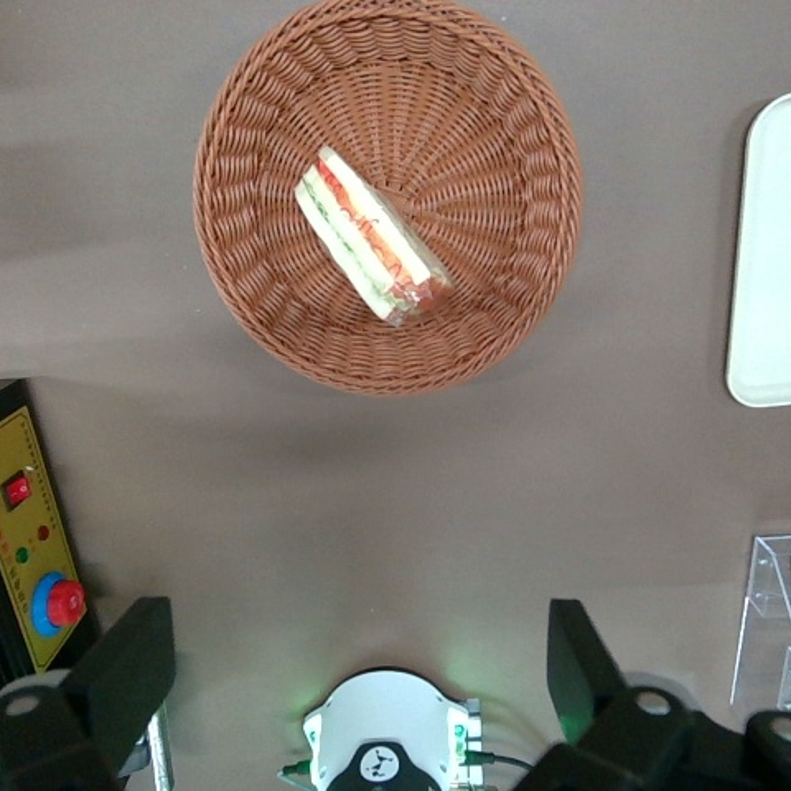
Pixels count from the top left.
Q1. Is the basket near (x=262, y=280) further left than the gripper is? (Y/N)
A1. Y.

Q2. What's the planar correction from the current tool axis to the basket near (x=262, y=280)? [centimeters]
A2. 11.0 cm to the left, then 9.2 cm up.

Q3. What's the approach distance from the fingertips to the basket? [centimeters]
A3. Around 38.6 cm.

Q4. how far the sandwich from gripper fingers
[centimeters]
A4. Around 33.2 cm.

